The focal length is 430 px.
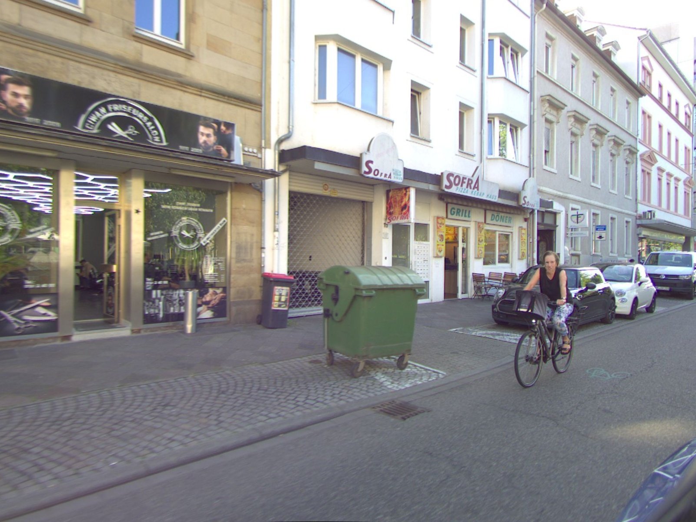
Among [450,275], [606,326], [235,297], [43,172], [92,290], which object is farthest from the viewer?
[450,275]

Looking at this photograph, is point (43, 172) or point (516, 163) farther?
point (516, 163)

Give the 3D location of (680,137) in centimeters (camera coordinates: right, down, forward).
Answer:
(2719, -974, 3709)

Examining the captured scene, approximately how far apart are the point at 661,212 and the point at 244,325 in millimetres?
34582

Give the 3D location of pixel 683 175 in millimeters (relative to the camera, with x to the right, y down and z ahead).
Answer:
(26994, -6693, 36590)

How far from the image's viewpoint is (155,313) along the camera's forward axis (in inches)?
299

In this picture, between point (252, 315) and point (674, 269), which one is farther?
point (674, 269)

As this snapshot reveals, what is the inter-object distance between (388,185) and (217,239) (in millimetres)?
5135

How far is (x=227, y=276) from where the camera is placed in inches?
341

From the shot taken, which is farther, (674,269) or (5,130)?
(674,269)

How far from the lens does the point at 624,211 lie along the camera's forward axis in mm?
26359

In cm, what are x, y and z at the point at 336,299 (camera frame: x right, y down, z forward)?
(-18, 51, 605)

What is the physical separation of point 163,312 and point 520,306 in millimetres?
5921

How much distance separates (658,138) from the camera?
3166cm

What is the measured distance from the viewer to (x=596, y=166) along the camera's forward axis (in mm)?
23286

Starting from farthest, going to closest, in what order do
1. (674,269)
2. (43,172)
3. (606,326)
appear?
(674,269)
(606,326)
(43,172)

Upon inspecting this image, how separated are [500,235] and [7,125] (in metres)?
15.1

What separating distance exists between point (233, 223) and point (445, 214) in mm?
7362

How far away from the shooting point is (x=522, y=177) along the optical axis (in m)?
16.2

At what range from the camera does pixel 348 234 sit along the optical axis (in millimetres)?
12568

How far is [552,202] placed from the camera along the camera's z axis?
16999mm

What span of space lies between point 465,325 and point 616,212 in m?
20.3

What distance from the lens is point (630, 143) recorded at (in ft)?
88.0
